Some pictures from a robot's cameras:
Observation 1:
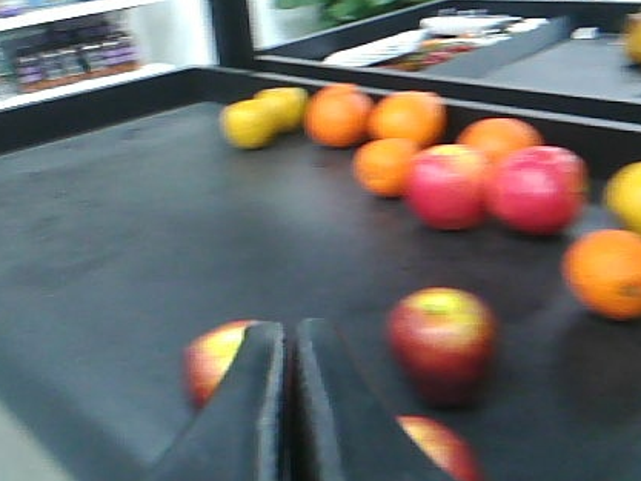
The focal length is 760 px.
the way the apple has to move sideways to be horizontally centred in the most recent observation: left.
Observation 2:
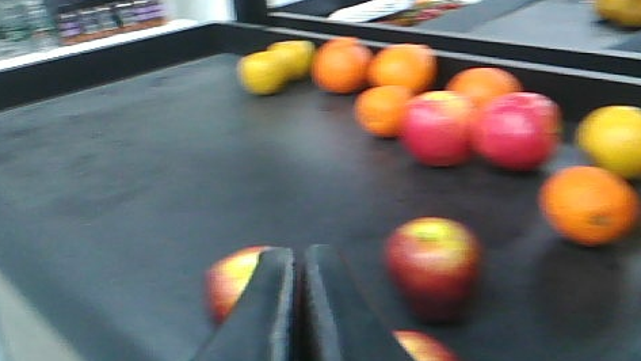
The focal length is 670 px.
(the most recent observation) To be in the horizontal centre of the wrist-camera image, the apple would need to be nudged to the left.
